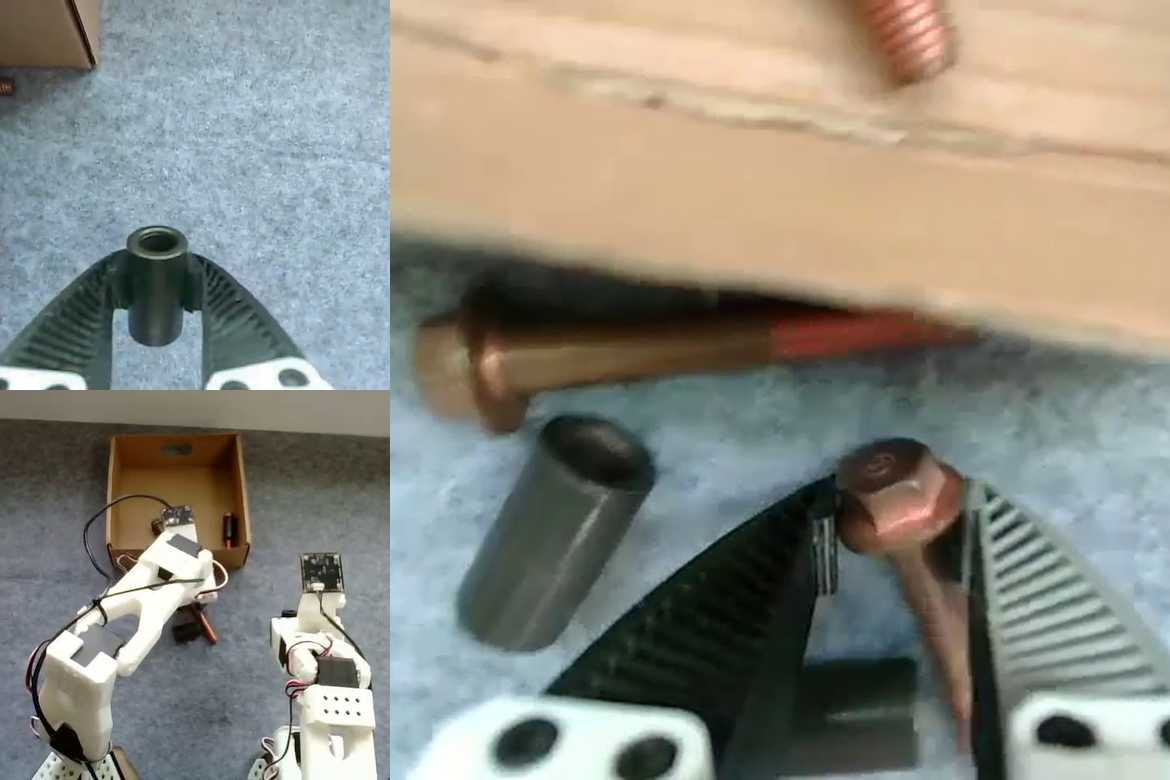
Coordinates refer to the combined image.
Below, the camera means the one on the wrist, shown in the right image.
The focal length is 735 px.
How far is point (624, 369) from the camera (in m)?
0.111
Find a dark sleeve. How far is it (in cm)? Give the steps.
Location: (558, 527)
Endpoints: (498, 647), (615, 422)
Size in the image = sqrt((615 - 498)^2 + (647 - 422)^2) = 254 px
Physical size ≈ 4.1 cm
Depth = focal length * physical size / size in the image = 735 * 4.1 / 254 = 11.9 cm
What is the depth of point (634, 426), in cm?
12.1
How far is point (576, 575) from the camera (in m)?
0.119
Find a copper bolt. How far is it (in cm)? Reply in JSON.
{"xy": [907, 538], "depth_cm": 10.7}
